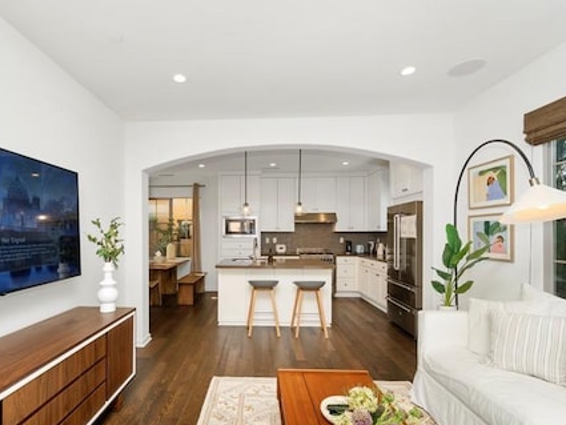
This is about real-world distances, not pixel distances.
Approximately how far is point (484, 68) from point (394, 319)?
10.9ft

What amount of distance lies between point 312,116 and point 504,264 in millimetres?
2501

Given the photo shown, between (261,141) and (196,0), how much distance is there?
76.6 inches

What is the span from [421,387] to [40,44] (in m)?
3.93

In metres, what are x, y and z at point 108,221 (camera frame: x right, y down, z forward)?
(-1.97, 0.11, 3.16)

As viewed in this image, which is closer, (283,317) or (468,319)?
(468,319)

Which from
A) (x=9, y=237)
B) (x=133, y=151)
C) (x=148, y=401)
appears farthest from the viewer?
(x=133, y=151)

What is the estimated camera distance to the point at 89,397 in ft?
5.60

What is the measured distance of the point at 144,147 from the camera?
371cm

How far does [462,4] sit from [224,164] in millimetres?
4917

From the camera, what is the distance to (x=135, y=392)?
2376mm

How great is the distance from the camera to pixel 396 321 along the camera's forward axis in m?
4.67

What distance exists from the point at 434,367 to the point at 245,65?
2758 millimetres

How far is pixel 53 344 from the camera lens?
157cm

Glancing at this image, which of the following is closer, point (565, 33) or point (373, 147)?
point (565, 33)

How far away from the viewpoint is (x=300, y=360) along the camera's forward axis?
3.24 meters

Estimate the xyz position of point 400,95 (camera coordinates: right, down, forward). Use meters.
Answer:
(1.15, -1.16, 3.42)

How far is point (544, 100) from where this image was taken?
288 cm

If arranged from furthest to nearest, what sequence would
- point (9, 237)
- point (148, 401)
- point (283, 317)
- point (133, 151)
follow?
point (283, 317) > point (133, 151) > point (148, 401) > point (9, 237)

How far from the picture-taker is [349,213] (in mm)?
7175

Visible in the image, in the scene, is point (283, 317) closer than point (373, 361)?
No

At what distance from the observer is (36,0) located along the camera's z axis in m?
1.77

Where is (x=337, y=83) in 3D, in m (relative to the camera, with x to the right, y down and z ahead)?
(0.47, -1.18, 3.06)
